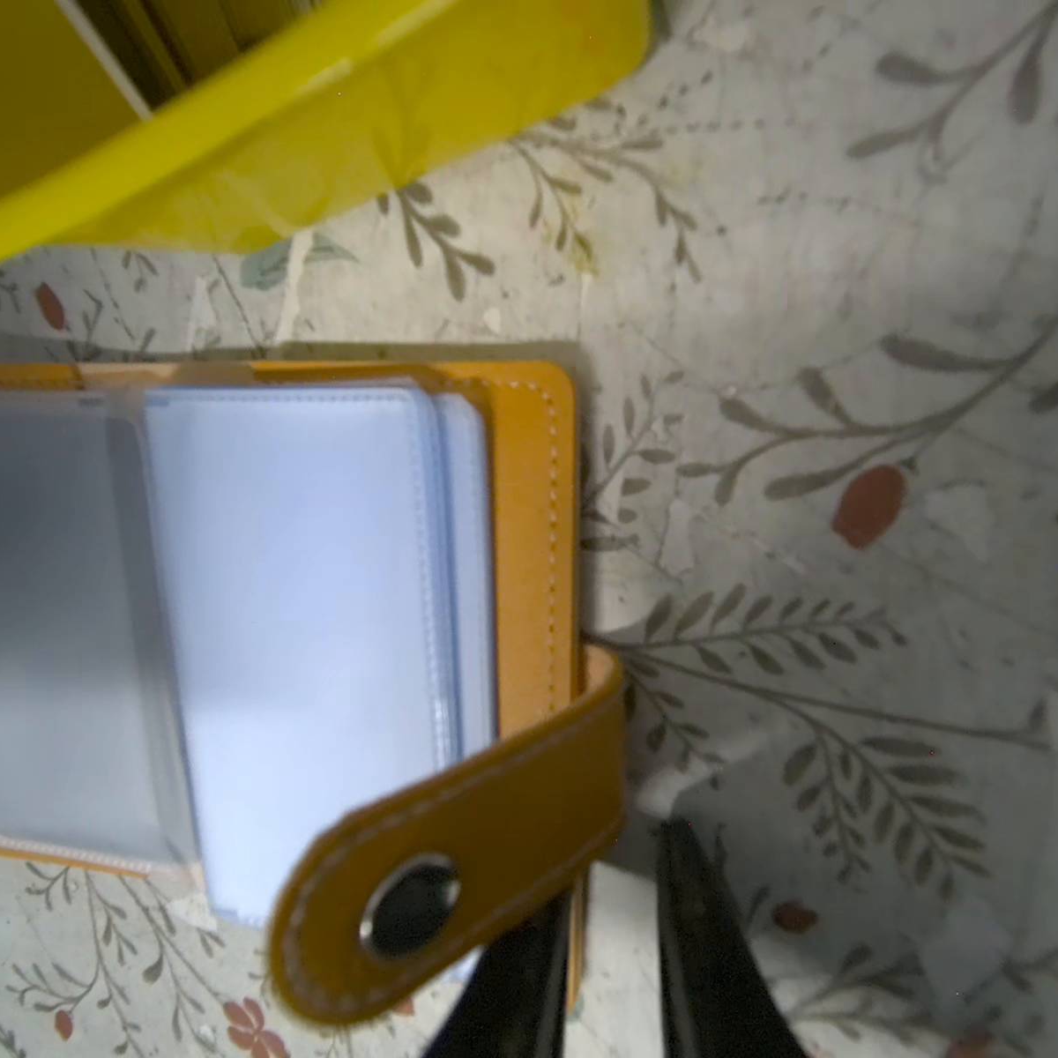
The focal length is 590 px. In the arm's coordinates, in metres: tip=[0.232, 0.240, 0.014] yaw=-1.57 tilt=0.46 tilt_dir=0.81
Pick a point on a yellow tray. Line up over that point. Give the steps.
Yellow tray: pixel (3, 152)
Spot straight below the gripper: (620, 838)
Offset right in the picture: about -0.068 m
Offset up in the picture: about 0.095 m
Picture right, in the arm's axes = (cos(yaw), sin(yaw)) = (cos(-1.57), sin(-1.57)) = (0.001, -1.000)
Picture up, in the arm's axes = (-sin(yaw), cos(yaw)) = (1.000, 0.001)
Move = offset right * picture right + offset up * picture up = -0.068 * (0.001, -1.000) + 0.095 * (1.000, 0.001) = (0.095, 0.068) m
Goal = tip + move = (0.232, 0.240) + (0.095, 0.068) = (0.327, 0.308) m
Length of the move = sqrt(0.095^2 + 0.068^2) = 0.117 m
Lined up already (within 0.02 m)? 0.117 >= 0.02, so no
